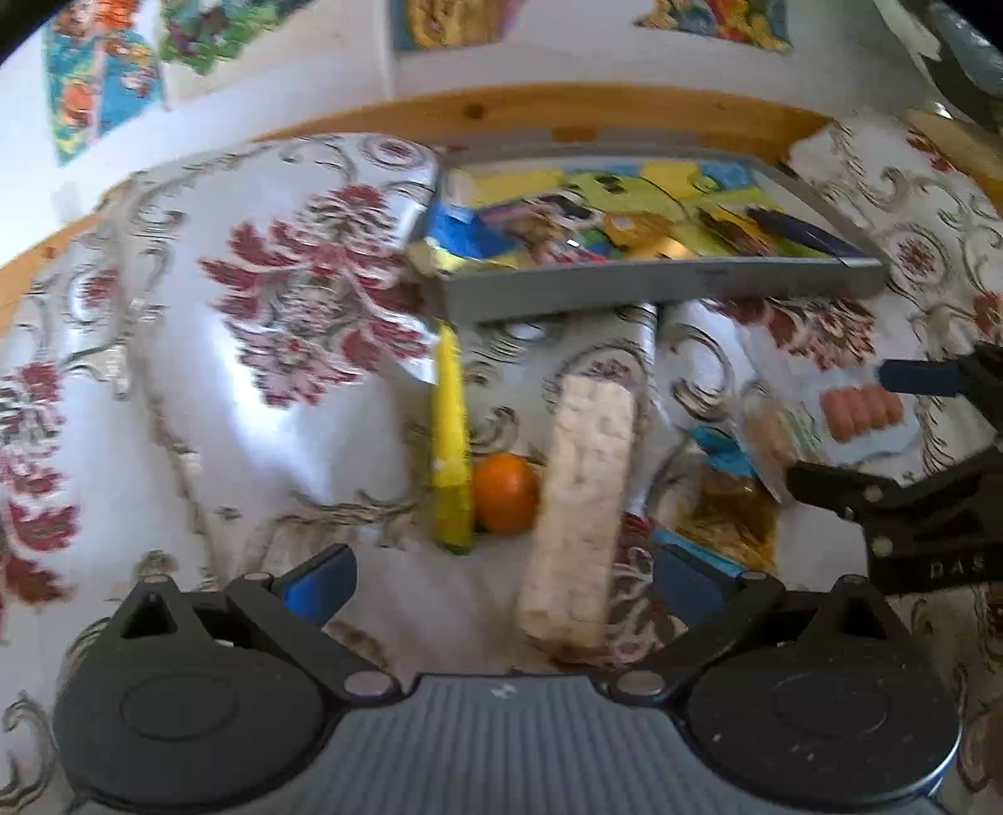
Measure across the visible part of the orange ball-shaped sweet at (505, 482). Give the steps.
Actual span ≈ 3.8 cm
Edges: (505, 452), (505, 534)
Span in pixels = 534 - 452 = 82 px
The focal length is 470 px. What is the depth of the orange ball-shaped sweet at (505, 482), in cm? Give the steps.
Depth = focal length · actual span / span in pixels = 470 · 3.8 / 82 = 21.8 cm
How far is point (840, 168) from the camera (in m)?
0.319
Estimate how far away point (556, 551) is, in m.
0.180
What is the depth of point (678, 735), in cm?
4.8
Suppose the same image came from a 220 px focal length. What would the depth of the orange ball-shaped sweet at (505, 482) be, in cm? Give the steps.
Depth = focal length · actual span / span in pixels = 220 · 3.8 / 82 = 10.2 cm
